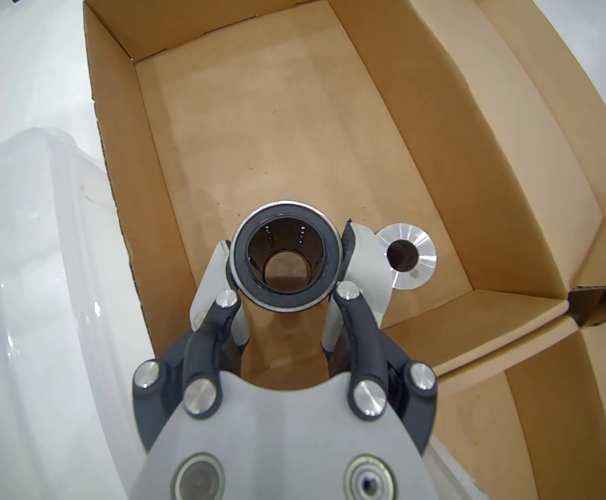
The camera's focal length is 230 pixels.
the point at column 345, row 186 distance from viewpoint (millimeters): 181
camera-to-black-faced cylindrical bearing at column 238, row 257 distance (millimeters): 106
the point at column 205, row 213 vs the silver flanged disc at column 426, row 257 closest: silver flanged disc at column 426, row 257
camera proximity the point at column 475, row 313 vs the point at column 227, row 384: point at column 227, row 384
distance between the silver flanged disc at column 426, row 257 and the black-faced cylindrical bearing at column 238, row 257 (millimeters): 101
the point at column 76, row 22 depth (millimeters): 222
